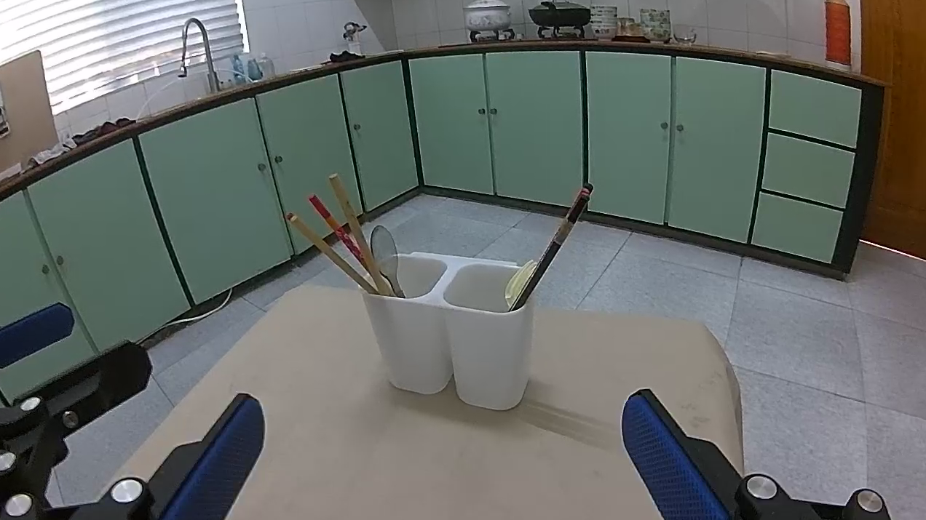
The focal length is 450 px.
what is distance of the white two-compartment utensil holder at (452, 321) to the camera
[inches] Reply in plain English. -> The white two-compartment utensil holder at (452, 321) lies at roughly 14.2 inches from the camera.
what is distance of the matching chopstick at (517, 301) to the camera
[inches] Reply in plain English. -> The matching chopstick at (517, 301) lies at roughly 13.7 inches from the camera.
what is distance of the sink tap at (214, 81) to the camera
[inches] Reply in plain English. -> The sink tap at (214, 81) lies at roughly 67.6 inches from the camera.
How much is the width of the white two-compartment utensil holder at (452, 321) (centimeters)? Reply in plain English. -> The width across the white two-compartment utensil holder at (452, 321) works out to 14.2 centimeters.
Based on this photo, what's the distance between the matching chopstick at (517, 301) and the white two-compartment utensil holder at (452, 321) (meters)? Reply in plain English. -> The Euclidean distance from the matching chopstick at (517, 301) to the white two-compartment utensil holder at (452, 321) measures 0.055 meters.
